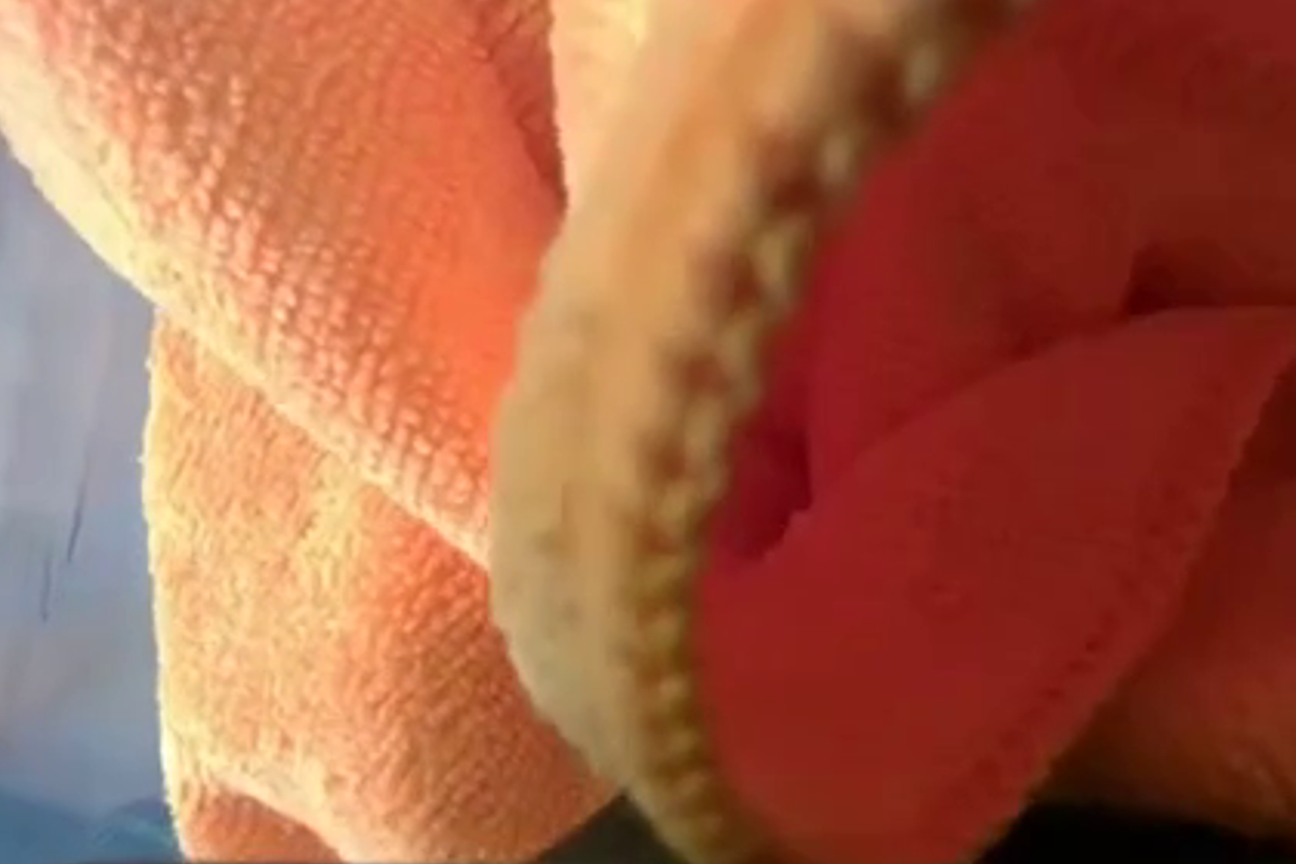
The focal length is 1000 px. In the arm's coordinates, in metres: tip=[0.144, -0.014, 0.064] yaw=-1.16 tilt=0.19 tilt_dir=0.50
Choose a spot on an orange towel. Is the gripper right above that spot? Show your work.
Orange towel: at (1093, 492)
Where the gripper would land: (883, 673)
Gap right in the picture ~ 0.013 m
Gap up in the picture ~ 0.025 m
Picture right, in the arm's axes = (cos(yaw), sin(yaw)) = (cos(-1.16), sin(-1.16)) = (0.399, -0.917)
Picture up, in the arm's axes = (-sin(yaw), cos(yaw)) = (0.917, 0.399)
Move = gap right * picture right + gap up * picture up = 0.013 * (0.399, -0.917) + 0.025 * (0.917, 0.399) = (0.028, -0.002) m
Goal = tip + move = (0.144, -0.014) + (0.028, -0.002) = (0.172, -0.016) m
Length of the move = sqrt(0.028**2 + (-0.002)**2) = 0.028 m
Lined up (within 0.02 m)? 0.028 >= 0.02, so no
